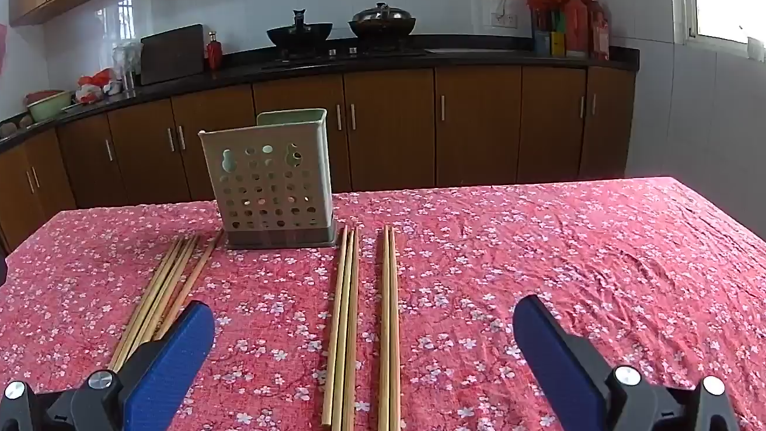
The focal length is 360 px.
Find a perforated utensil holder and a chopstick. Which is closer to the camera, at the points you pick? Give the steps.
Perforated utensil holder: pixel (269, 170), depth ≈ 36.8 cm
Chopstick: pixel (337, 305), depth ≈ 30.7 cm
Depths: 30.7 < 36.8
Answer: chopstick
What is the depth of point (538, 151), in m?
1.620
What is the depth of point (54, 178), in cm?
136.2
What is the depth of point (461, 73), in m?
1.453
